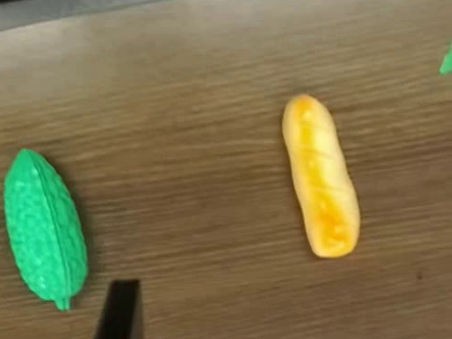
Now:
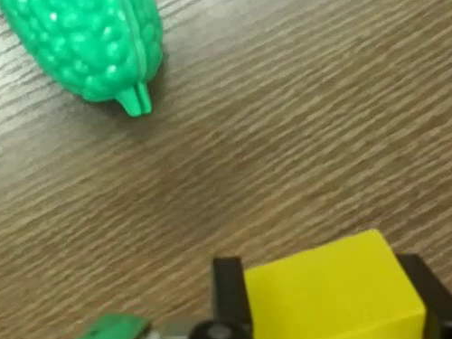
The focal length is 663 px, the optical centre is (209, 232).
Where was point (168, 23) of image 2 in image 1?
[105, 253]
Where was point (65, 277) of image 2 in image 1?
out of view
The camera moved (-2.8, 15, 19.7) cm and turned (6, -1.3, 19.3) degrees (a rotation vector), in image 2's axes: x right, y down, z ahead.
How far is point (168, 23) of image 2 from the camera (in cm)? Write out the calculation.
Match in image 1: (105, 253)
Lens distortion: small
Without the rotation = (105, 253) rotated by (-6, 1.3, -19.3) degrees = (144, 353)
Parallax in y = 353 − 23 = 330 px
Pixels from centre = 353 − 232 = 121 px
Depth = (focal length × move down − pixels from centre × move ahead) / parallax = (663 × 15 − 121 × 19.7) / 330 = (9945 − 2383.7) / 330 = 7561.3 / 330 = 22.9 cm
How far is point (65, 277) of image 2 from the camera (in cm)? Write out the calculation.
Match in image 1: out of view, so can't triangulate
Estimated depth ≈ 23.6 cm
